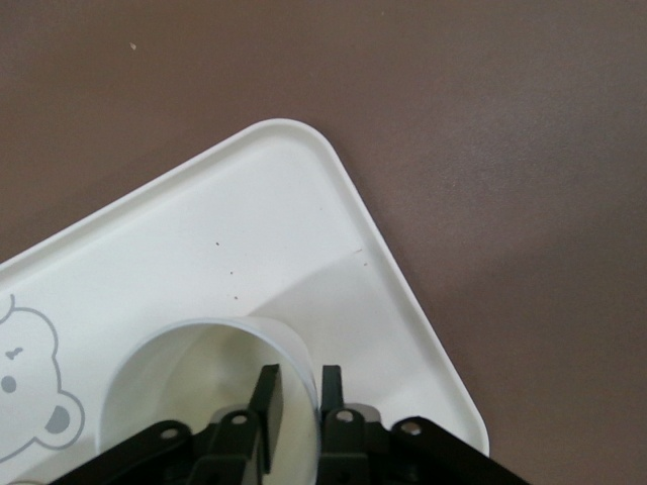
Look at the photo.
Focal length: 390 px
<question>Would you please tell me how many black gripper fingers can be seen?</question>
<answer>There are two black gripper fingers in view.</answer>
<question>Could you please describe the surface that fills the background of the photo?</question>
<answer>It is a plain, smooth brown surface.</answer>
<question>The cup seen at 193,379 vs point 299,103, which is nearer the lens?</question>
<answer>The cup seen at 193,379 is closer.</answer>
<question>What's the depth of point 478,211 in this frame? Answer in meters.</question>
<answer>Maybe 0.216 metres.</answer>
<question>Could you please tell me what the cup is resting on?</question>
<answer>On the white tray</answer>
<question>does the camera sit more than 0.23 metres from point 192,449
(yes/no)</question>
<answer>No.</answer>
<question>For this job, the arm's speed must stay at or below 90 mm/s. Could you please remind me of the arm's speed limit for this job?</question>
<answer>The arm's speed limit for this job is 90 mm/s.</answer>
